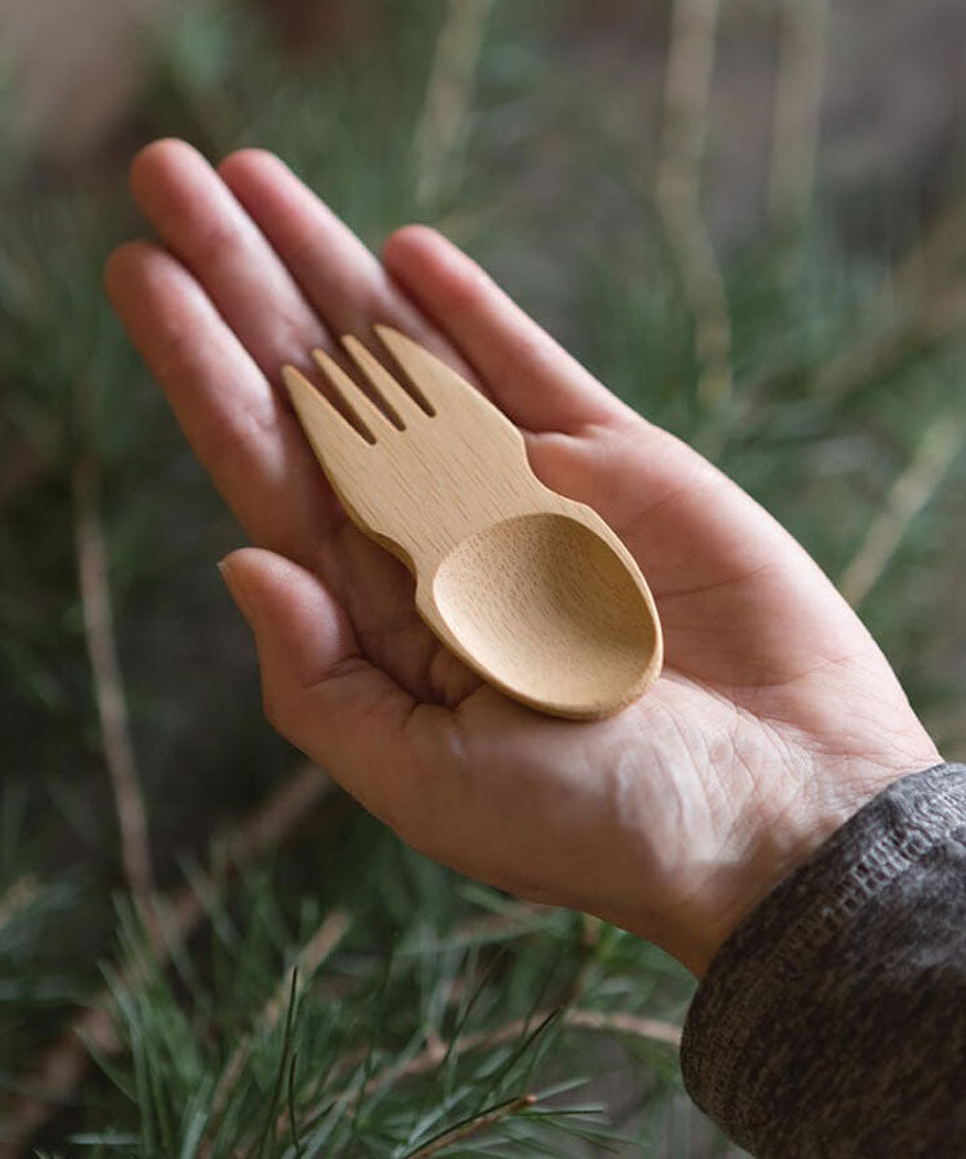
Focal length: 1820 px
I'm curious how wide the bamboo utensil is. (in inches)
~1.2 inches
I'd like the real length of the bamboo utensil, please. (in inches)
~3.5 inches
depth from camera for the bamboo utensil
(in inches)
~13.5 inches
